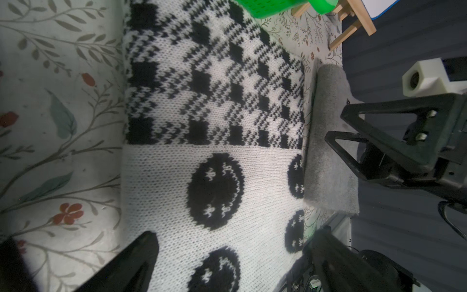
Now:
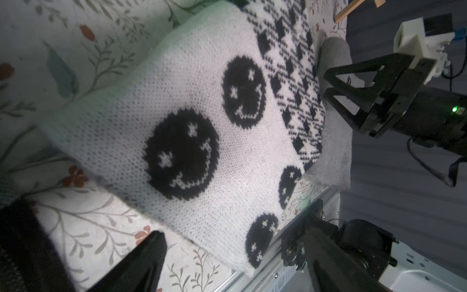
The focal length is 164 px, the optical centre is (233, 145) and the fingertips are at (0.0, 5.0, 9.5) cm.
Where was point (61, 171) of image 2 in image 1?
[53, 209]
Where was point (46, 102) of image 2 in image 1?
[44, 143]
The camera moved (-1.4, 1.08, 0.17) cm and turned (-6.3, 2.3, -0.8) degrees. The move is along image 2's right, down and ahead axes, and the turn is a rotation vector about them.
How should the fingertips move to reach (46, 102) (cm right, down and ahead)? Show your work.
In image 1: (44, 143)
Lens distortion: small
With the camera's turn undone = (44, 143) rotated by (6.3, -2.3, 0.8) degrees = (26, 121)
Disparity in x = 26 - 46 = -20 px
Pixels from centre = 26 - 233 = -207 px
Depth = (focal length · move right - pixels from centre · move ahead) / disparity = (164 · (-1.4) - (-207) · 0.17) / (-20) = (-229.6 - (-35.19)) / (-20) = -194.41 / (-20) = 9.7 cm
Right of the camera ≈ -11.0 cm
Down from the camera ≈ -2.4 cm
From the fingertips = (right, down, depth) - fingertips = (-11.0, -2.4, 9.7) - (0.0, 5.0, 9.5) = (-11.0, -7.4, 0.2) cm
If I closed now, would that point be between the fingertips? no
